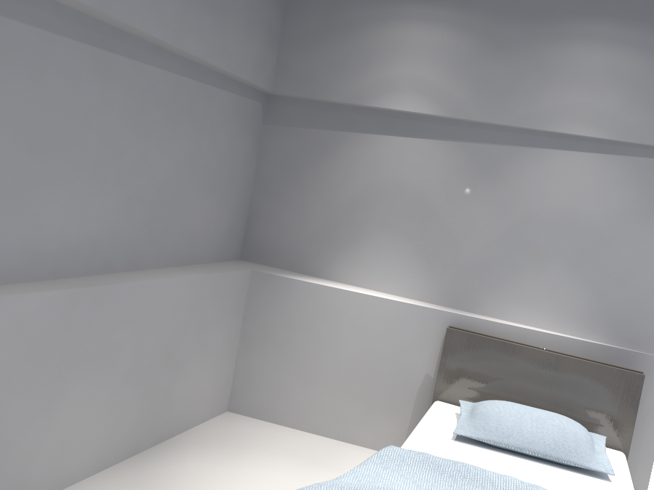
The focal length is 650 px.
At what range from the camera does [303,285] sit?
12.7 ft

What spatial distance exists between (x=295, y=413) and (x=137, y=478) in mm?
1133

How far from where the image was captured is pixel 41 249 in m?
2.65

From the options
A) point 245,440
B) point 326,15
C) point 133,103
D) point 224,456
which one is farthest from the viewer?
point 326,15

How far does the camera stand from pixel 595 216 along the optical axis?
3.51 meters

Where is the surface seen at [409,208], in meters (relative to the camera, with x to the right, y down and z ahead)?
(0.50, -0.22, 3.88)

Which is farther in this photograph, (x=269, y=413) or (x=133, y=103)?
(x=269, y=413)

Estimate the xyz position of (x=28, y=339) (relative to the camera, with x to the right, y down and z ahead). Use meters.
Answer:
(-1.14, 0.36, 2.49)

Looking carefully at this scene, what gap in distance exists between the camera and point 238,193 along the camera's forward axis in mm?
4091

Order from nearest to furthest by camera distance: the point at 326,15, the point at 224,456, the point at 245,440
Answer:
the point at 224,456, the point at 245,440, the point at 326,15

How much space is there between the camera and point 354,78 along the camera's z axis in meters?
3.88

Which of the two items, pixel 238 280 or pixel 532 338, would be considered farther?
pixel 238 280

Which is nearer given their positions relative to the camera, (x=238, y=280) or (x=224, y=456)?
(x=224, y=456)

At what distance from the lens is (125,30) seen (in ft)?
9.21

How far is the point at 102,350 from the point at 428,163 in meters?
2.09

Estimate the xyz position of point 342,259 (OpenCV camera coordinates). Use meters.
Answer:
(0.10, 0.09, 4.04)

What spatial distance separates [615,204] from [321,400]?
2017 millimetres

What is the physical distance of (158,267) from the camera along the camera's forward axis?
3.44 metres

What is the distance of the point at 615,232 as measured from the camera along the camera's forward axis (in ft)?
11.4

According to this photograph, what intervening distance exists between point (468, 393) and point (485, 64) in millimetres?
1852

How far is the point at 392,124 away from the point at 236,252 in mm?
1298

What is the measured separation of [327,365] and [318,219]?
0.91 meters

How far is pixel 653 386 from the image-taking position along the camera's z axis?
3432 mm
